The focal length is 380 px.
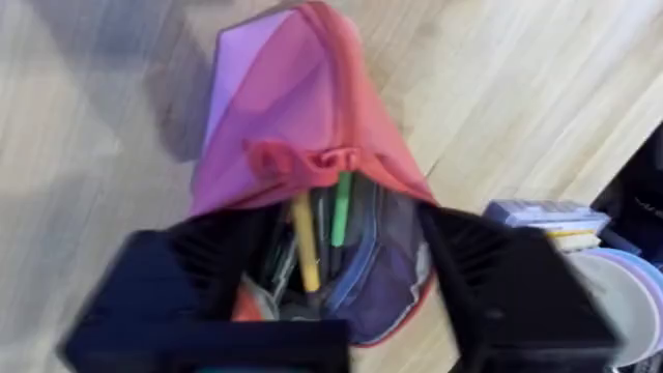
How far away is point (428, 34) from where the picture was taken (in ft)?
0.819

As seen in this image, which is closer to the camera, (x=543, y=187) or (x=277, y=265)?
(x=277, y=265)

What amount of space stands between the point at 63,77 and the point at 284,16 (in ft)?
0.350

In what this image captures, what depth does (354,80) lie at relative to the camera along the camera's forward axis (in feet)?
0.598

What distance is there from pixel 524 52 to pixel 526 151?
11.1cm

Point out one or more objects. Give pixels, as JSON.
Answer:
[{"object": "yellow pen", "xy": [304, 244]}]

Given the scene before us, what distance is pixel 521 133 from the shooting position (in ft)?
1.152

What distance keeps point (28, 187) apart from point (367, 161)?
6.88 inches

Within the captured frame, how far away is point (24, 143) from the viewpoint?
184mm

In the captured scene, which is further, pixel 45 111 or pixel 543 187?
pixel 543 187

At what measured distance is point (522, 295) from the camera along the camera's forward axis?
139 mm

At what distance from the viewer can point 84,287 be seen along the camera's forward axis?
9.47 inches

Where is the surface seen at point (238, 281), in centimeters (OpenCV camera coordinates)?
(-4.2, 4.4, 16.5)

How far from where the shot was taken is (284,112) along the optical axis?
0.180 metres

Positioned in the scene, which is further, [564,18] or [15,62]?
[564,18]

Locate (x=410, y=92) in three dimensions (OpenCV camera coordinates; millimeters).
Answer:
(53, -63, 270)

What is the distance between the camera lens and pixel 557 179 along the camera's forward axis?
427 mm

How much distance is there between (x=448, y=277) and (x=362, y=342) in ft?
0.379
